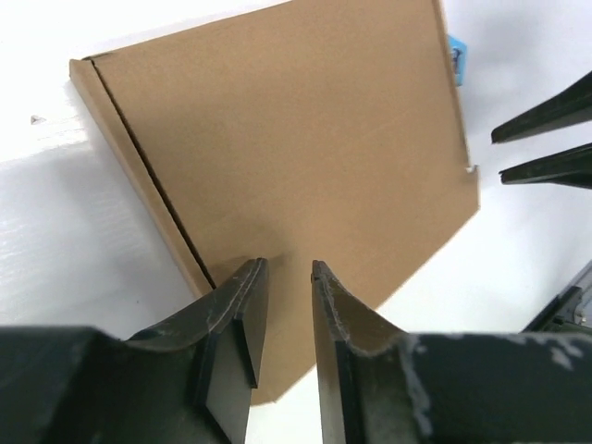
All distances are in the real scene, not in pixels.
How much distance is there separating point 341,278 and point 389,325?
0.351 ft

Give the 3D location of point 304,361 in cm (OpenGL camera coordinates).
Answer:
(0.2, -6.8, -18.2)

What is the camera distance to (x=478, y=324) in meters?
0.349

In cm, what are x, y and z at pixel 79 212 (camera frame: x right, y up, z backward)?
(-9.1, 0.5, -14.7)

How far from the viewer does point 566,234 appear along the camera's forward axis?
17.95 inches

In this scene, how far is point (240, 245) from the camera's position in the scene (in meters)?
0.156

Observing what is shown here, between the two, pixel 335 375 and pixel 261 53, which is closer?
pixel 335 375

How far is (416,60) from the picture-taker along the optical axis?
0.688 feet

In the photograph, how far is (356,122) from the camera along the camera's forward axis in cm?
18.7

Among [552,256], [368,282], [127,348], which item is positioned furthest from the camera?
[552,256]

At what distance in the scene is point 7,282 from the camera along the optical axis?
0.136m

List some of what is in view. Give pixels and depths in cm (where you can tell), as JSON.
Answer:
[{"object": "blue cube", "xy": [457, 55]}, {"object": "box", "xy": [296, 139], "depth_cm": 16.7}]

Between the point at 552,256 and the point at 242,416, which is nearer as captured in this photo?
the point at 242,416

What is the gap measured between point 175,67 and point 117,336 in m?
0.117

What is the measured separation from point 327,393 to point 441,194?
0.185 meters

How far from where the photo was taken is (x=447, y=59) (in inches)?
8.85

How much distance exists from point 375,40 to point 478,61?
0.524 feet

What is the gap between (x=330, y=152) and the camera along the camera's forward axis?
7.06 inches
